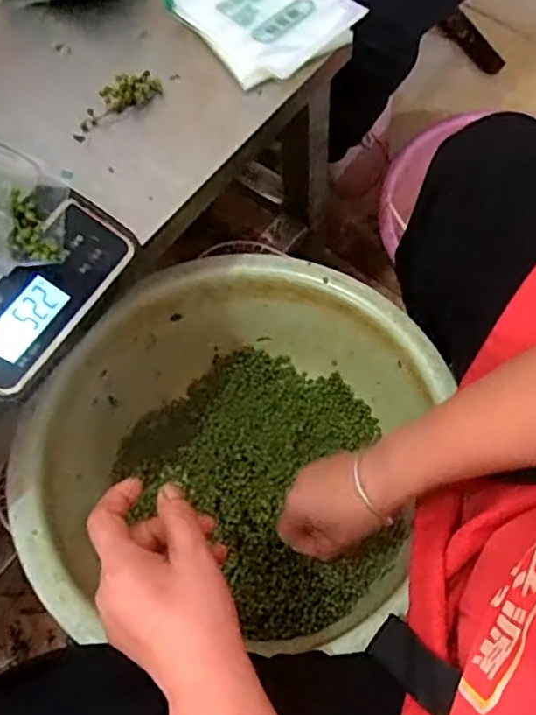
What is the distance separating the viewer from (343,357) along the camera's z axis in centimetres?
67.4

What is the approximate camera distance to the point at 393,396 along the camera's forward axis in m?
0.638

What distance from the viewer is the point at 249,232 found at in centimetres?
105.5

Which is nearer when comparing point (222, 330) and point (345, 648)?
point (345, 648)

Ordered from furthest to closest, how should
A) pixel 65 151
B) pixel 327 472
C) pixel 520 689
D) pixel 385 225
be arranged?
pixel 385 225 > pixel 65 151 > pixel 327 472 > pixel 520 689

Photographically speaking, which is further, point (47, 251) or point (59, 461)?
point (59, 461)

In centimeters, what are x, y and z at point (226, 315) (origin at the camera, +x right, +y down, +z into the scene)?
(-4.1, -4.2, 67.6)

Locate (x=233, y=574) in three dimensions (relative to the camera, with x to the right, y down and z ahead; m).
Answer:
(-0.032, 0.201, 0.586)

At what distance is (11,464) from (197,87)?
0.357 m

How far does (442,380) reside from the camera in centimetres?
56.9

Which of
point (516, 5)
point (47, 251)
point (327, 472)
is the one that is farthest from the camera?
point (516, 5)

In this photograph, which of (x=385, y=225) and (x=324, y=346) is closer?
(x=324, y=346)

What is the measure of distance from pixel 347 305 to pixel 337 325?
3.3 centimetres

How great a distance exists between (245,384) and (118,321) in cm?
15.5

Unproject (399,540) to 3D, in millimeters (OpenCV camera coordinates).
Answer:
(124, 174, 587)

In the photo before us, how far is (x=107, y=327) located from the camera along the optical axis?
60.4 cm

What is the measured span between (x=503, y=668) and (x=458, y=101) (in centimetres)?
118.9

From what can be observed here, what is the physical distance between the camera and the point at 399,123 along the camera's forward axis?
1.170 m

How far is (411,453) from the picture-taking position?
43.3 cm

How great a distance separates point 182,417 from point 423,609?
0.376 m

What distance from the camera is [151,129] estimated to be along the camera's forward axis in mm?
556

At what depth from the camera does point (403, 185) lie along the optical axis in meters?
0.928

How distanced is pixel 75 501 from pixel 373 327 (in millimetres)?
321
